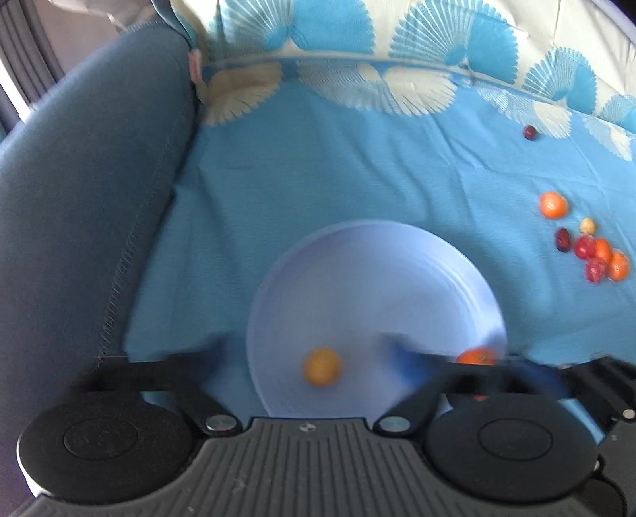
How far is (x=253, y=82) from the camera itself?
40.9cm

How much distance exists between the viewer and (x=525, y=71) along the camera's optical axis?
0.368m

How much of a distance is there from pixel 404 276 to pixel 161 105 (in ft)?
1.099

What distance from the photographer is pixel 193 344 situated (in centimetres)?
22.1

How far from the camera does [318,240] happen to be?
24.1 centimetres

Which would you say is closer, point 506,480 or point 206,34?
point 506,480

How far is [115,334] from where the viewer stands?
19.9 cm

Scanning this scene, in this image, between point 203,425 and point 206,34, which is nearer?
point 203,425

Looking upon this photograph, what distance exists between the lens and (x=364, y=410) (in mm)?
195

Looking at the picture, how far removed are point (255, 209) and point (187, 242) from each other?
75 mm

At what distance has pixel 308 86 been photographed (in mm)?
407

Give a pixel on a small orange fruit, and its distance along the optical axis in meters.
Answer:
(322, 366), 0.200 meters

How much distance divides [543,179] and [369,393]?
37.1 centimetres

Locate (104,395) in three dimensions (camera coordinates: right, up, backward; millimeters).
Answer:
(-55, -35, -60)

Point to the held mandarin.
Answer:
(476, 356)

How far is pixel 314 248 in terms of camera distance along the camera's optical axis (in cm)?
24.0

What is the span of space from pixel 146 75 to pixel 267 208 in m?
0.235

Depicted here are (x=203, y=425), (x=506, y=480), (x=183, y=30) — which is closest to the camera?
(x=506, y=480)

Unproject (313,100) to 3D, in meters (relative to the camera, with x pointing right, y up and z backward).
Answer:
(0.005, 0.244, -0.389)
